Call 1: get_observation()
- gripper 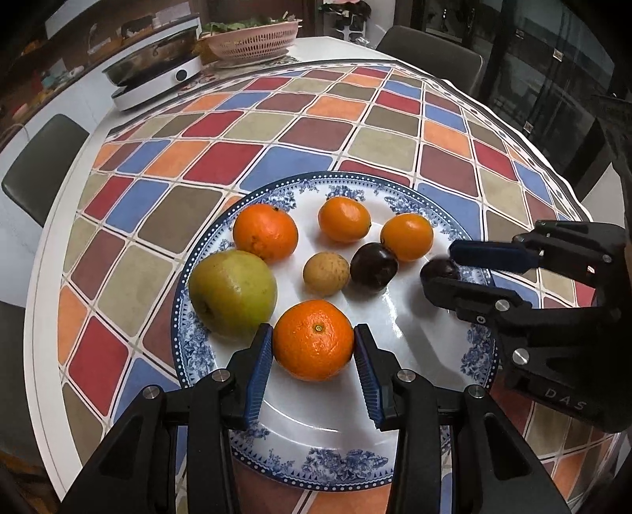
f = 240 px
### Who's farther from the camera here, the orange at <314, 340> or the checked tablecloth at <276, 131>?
checked tablecloth

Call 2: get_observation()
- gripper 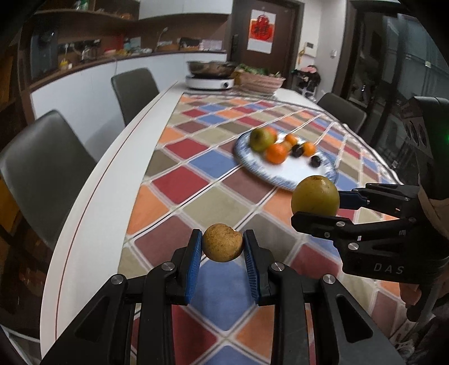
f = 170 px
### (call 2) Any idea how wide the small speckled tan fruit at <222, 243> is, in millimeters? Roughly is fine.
26

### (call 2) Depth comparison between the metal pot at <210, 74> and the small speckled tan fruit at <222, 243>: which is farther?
metal pot

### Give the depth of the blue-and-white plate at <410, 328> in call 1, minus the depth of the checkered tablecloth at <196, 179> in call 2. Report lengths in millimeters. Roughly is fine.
-126

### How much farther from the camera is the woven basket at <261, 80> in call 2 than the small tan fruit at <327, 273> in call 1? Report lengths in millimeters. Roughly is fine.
525

